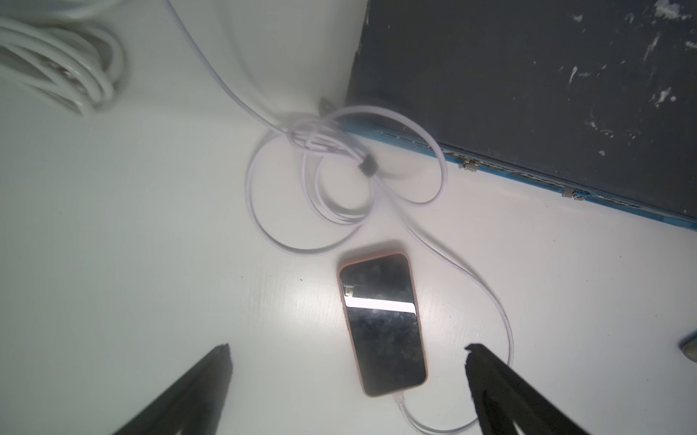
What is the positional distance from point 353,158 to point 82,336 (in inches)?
12.22

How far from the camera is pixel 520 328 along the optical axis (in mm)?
276

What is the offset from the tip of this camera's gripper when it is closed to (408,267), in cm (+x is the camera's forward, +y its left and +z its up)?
(14.8, -6.0, 0.3)

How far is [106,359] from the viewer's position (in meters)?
0.245

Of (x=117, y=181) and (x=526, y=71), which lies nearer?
(x=526, y=71)

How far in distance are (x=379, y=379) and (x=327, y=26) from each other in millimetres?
325

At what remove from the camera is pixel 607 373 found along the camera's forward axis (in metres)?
0.296

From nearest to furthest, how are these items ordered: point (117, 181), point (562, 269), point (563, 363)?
point (117, 181), point (562, 269), point (563, 363)

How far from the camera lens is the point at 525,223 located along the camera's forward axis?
25.4 centimetres

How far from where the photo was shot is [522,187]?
0.809ft

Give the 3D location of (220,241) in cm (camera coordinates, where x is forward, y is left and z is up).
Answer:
(23.3, 12.2, -2.2)

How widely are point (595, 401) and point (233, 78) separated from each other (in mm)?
529

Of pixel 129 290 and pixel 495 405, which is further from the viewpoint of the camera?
pixel 129 290

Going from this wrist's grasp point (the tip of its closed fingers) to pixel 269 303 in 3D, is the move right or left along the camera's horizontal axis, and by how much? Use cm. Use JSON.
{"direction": "left", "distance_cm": 8.0}

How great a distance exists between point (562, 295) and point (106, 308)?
1.562 feet

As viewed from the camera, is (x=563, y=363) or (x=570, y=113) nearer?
(x=570, y=113)

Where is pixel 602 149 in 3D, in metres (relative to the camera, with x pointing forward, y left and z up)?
(0.200, -0.210, 0.052)

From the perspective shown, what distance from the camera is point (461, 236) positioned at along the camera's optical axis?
0.251 meters

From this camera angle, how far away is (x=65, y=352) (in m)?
0.241

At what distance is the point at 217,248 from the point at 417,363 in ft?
0.767

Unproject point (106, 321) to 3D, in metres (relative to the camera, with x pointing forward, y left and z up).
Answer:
(0.238, 0.237, -0.097)

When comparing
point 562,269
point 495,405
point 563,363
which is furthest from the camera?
point 563,363

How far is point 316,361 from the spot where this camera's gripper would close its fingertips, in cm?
19.7

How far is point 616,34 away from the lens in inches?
7.29

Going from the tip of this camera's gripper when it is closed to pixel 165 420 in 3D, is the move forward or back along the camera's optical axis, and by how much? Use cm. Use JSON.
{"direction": "back", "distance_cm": 3.3}

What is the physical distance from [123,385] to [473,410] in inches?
15.28

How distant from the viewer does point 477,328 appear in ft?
0.892
